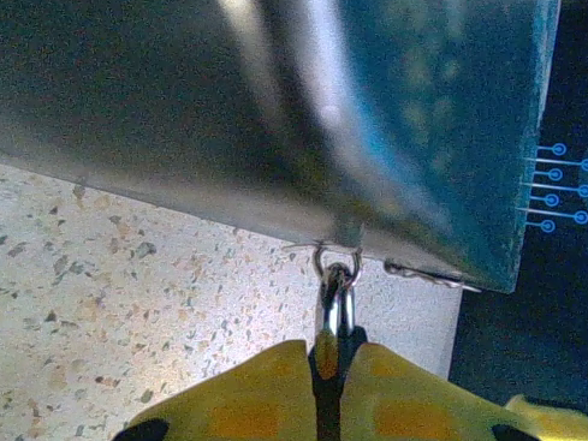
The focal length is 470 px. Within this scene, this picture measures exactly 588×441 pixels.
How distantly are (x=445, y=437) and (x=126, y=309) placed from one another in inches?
2.90

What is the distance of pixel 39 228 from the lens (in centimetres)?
8.6

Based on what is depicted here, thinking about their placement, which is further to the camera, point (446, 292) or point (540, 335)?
point (540, 335)

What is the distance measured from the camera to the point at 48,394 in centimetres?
9.3

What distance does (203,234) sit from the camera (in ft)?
0.412

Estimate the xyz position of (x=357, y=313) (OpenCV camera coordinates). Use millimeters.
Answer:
(33, 48, 244)

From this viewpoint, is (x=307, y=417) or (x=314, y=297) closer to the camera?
(x=307, y=417)

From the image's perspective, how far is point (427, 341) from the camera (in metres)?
0.427

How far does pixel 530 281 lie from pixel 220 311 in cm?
59.4

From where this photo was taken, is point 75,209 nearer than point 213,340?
Yes

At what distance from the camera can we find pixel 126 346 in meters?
0.109

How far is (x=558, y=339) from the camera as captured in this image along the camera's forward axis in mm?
594

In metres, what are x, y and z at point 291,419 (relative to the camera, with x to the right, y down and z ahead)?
(0.000, 0.027, 0.065)

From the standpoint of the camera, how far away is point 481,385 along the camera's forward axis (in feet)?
2.056

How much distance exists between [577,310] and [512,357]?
10.4 cm

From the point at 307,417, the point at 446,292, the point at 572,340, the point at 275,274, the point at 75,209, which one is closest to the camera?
the point at 307,417

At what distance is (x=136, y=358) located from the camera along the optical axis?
4.40 inches

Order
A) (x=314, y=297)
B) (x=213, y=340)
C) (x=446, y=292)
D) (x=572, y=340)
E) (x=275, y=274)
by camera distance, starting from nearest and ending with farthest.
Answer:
(x=213, y=340)
(x=275, y=274)
(x=314, y=297)
(x=446, y=292)
(x=572, y=340)

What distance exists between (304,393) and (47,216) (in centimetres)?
5.5

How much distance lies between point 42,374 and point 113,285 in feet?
0.068

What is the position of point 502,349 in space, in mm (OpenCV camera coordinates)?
(281, 174, 622)

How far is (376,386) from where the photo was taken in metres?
0.073
